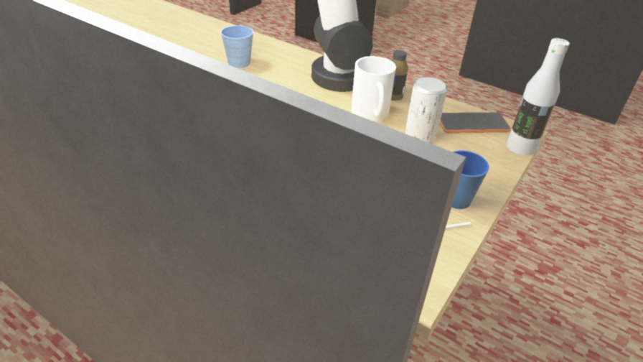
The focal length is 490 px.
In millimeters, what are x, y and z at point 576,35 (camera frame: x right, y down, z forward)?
(1226, -699, 2342)

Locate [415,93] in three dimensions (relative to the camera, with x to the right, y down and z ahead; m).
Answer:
(0.184, -0.172, 0.959)

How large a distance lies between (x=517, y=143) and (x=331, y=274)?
66.3 centimetres

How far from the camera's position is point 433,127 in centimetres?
98.9

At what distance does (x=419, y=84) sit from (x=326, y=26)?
0.282 metres

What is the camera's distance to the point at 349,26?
1075mm

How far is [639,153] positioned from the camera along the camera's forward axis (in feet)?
7.443

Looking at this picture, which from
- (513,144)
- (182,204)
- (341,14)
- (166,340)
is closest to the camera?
(182,204)

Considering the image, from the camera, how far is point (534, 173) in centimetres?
211.7

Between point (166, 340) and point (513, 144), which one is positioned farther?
point (513, 144)

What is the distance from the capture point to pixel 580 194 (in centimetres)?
202.1

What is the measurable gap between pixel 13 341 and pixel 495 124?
1435 mm

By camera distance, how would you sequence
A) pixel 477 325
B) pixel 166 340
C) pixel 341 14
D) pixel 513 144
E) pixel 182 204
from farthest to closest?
1. pixel 477 325
2. pixel 341 14
3. pixel 513 144
4. pixel 166 340
5. pixel 182 204

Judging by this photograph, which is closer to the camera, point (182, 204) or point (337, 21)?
point (182, 204)

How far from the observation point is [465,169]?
87.2cm

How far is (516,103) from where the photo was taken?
2.577 m

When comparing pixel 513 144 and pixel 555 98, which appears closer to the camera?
pixel 555 98

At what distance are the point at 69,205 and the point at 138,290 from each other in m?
0.184

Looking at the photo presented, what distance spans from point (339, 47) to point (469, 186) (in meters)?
0.468

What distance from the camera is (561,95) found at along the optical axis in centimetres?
252.5

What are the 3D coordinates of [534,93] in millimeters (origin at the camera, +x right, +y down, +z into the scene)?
(402, -164, 917)

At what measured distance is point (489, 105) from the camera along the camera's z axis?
2.554m

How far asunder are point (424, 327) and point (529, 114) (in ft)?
1.633
